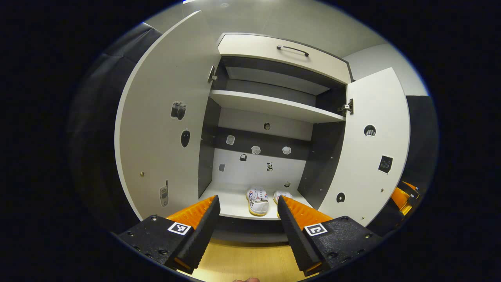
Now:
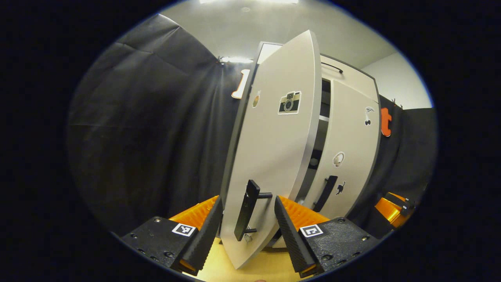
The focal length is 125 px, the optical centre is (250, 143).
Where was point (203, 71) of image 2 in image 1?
hidden
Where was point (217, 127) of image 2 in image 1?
hidden
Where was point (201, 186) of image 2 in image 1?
hidden
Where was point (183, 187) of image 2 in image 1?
hidden
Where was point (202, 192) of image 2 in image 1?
hidden
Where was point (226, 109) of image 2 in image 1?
hidden
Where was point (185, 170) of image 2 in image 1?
hidden
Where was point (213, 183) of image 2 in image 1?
hidden
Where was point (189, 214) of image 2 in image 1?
on the gripper
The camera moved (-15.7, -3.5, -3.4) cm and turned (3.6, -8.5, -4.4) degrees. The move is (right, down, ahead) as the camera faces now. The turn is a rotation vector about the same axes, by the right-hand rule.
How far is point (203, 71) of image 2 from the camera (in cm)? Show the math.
Same point in image 1: hidden, so can't triangulate
Depth ≈ 61.5 cm
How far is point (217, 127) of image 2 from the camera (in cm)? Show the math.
Same point in image 1: hidden, so can't triangulate
Depth ≈ 77.2 cm
